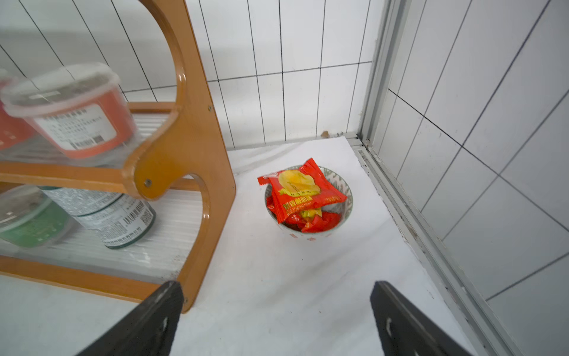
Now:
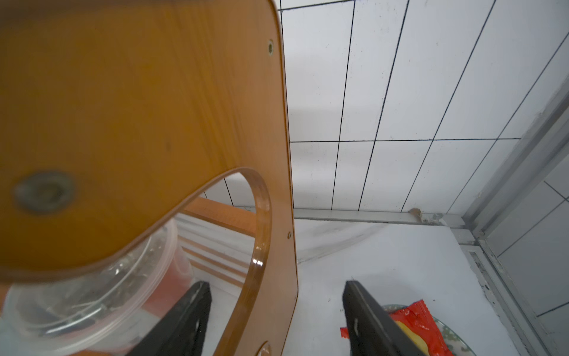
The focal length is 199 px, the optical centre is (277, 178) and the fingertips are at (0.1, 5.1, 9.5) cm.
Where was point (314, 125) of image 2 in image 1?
[235, 63]
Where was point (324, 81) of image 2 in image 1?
[234, 22]
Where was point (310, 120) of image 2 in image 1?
[231, 58]
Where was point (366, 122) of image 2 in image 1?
[272, 55]
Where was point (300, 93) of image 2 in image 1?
[219, 34]
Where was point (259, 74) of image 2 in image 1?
out of view
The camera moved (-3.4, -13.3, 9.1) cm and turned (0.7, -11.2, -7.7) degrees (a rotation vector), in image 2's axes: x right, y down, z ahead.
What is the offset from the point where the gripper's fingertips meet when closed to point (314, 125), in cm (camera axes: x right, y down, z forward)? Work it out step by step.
Match in image 1: (235, 63)
Lens distortion: small, but non-square pixels can throw off triangulation
Depth by eye ≈ 30.1 cm
Right of the camera ≈ 5.6 cm
Down from the camera ≈ -7.3 cm
From the fingertips = (right, down, depth) - fingertips = (5.6, -7.3, 30.1) - (0.1, 5.1, 9.5) = (5.5, -12.4, 20.6) cm
Between the fingers? no
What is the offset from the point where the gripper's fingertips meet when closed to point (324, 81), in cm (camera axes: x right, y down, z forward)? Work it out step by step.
Match in image 1: (234, 22)
Lens distortion: small, but non-square pixels can throw off triangulation
Depth by eye ≈ 26.1 cm
Right of the camera ≈ 6.1 cm
Down from the camera ≈ -11.8 cm
From the fingertips = (right, down, depth) - fingertips = (6.1, -11.8, 26.1) - (0.1, 5.1, 9.5) = (6.0, -16.9, 16.6) cm
Between the fingers? no
